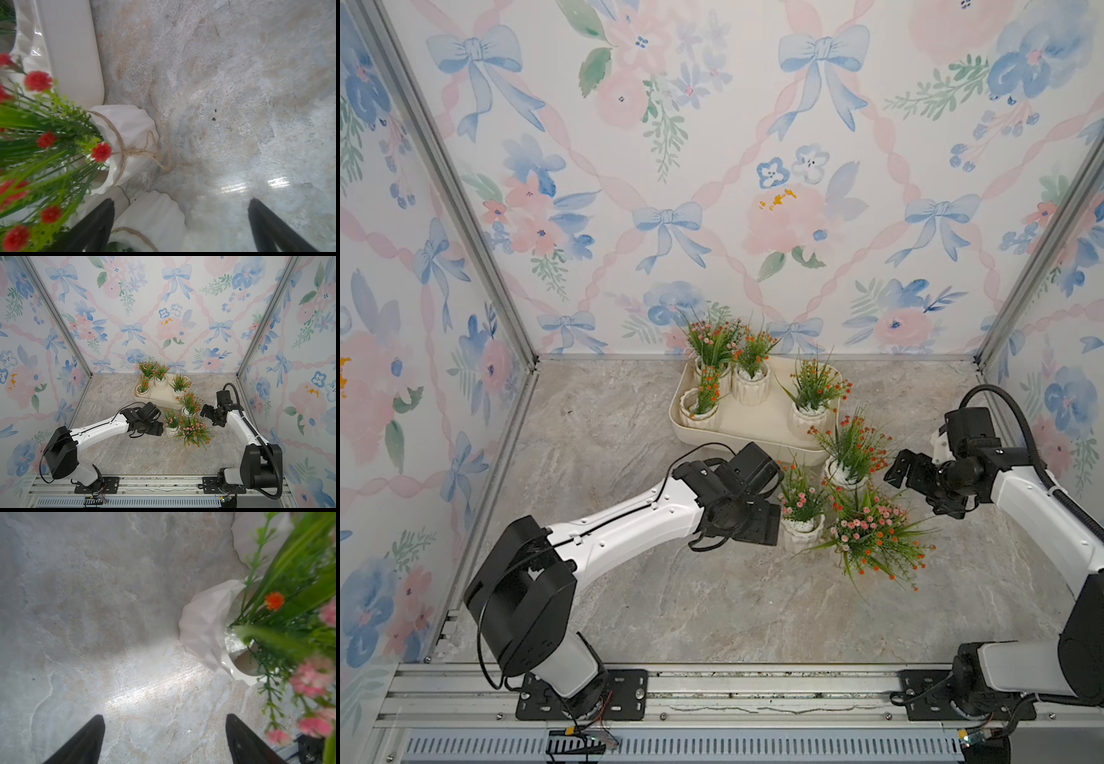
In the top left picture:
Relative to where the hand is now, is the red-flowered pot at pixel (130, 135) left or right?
left
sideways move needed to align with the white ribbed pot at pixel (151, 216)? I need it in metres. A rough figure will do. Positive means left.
+0.04
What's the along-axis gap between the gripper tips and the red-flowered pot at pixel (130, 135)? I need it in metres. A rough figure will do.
0.08
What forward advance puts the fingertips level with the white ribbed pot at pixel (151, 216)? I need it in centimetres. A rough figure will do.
6
